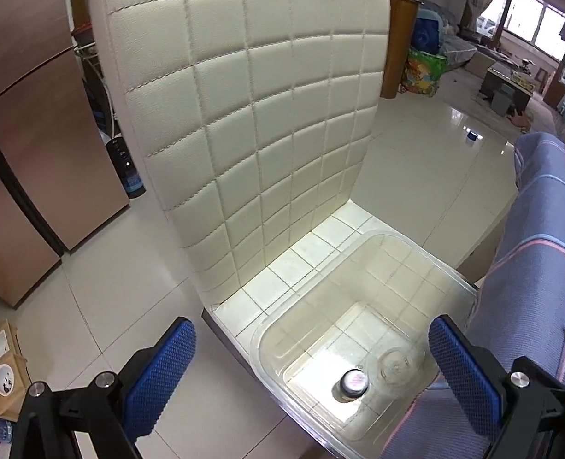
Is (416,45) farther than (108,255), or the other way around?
(416,45)

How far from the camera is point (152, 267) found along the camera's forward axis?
3.472ft

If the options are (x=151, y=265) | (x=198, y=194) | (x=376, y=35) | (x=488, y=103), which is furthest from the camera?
(x=488, y=103)

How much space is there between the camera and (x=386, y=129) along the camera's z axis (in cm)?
171.1

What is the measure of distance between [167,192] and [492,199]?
1.752 meters

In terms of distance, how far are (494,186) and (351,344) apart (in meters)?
1.648

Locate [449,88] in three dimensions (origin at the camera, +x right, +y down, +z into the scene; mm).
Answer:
(1762, -1579, 2422)

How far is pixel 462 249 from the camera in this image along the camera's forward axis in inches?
44.48

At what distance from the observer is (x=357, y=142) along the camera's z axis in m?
0.472

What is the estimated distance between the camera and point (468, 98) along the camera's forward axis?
2.330m

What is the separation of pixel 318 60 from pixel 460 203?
1.360m

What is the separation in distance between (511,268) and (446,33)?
5021 millimetres

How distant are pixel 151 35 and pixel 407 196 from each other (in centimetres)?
136.9

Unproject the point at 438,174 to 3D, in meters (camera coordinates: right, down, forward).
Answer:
(0.899, -0.332, 1.452)

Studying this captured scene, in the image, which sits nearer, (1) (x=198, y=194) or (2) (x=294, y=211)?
(1) (x=198, y=194)

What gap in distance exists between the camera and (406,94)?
2.120 meters

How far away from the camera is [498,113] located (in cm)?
222.3

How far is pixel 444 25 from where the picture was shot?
10.514 ft

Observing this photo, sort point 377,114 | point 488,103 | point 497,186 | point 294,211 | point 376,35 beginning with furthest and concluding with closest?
1. point 488,103
2. point 377,114
3. point 497,186
4. point 294,211
5. point 376,35

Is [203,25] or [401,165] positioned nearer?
[203,25]

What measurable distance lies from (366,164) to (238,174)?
1.272 meters

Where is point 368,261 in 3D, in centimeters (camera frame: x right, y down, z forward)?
(13.1, 4.8, 41.6)

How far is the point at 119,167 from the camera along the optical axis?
1.218 metres
